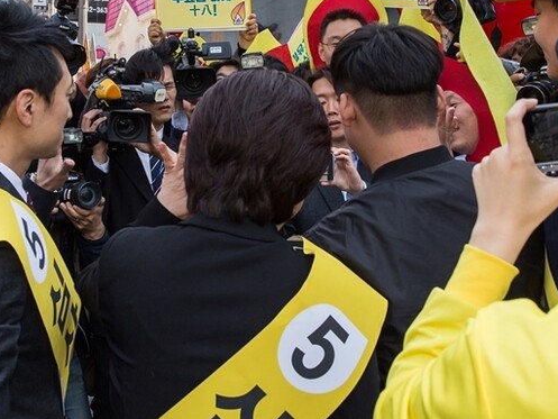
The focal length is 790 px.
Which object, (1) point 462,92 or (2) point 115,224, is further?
(1) point 462,92

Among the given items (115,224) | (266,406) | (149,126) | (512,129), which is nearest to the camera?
(512,129)

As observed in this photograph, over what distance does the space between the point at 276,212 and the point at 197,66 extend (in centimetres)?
210

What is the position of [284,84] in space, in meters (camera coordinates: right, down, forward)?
(0.01, -0.31, 1.96)

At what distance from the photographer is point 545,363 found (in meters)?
1.07

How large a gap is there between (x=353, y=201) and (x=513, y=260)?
37.3 inches

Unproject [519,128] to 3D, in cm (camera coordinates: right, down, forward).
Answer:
(41, -14, 137)

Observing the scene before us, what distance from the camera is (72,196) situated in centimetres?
283

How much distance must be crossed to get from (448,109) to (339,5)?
124 cm

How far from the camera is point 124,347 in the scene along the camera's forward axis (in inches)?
74.1

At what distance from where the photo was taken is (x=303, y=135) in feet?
6.28

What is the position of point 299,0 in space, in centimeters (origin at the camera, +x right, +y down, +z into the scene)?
(16, -168, 630)

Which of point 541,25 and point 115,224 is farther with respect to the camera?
point 115,224

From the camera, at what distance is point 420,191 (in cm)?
218

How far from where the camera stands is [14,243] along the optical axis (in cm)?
193

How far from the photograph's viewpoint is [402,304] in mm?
2059

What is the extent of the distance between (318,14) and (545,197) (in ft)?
11.9

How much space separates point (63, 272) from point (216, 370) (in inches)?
24.0

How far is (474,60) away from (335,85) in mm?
498

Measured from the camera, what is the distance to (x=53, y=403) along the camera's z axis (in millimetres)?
2067

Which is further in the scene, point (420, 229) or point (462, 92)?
point (462, 92)

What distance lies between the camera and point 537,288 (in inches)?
78.1

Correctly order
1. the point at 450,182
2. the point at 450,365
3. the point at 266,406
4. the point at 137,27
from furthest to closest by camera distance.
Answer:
1. the point at 137,27
2. the point at 450,182
3. the point at 266,406
4. the point at 450,365
